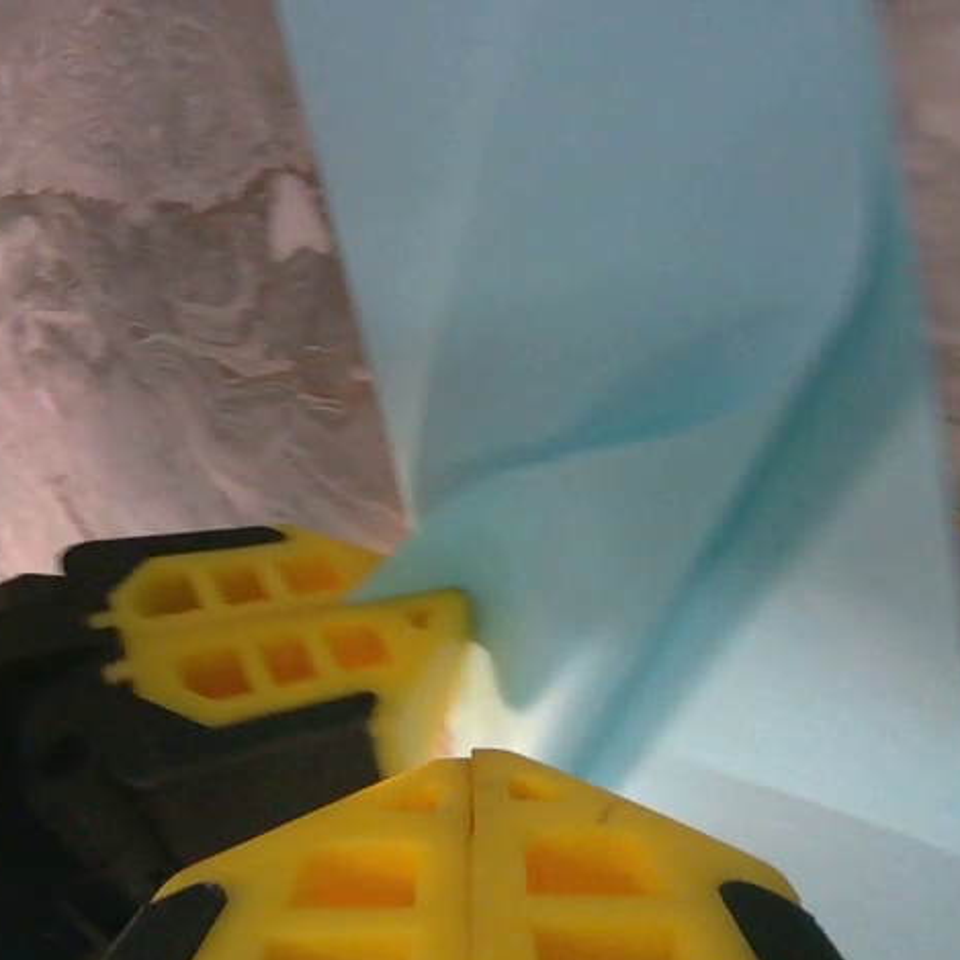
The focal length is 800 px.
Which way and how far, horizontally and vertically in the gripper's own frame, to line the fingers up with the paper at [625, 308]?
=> Right 23 mm and up 46 mm.
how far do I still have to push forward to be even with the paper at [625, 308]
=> Approximately 48 mm.
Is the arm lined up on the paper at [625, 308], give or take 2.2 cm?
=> No.
